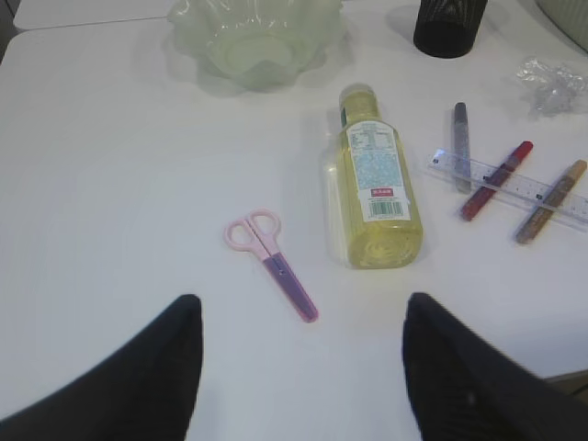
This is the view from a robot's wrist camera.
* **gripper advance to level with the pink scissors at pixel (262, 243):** 27.7 centimetres
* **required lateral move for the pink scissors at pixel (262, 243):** Left
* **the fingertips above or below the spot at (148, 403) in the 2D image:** Above
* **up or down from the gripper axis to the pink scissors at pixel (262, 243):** Down
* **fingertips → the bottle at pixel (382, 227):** 24.8 centimetres
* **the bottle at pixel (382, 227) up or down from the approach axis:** Down
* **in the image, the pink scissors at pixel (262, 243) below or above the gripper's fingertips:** Above
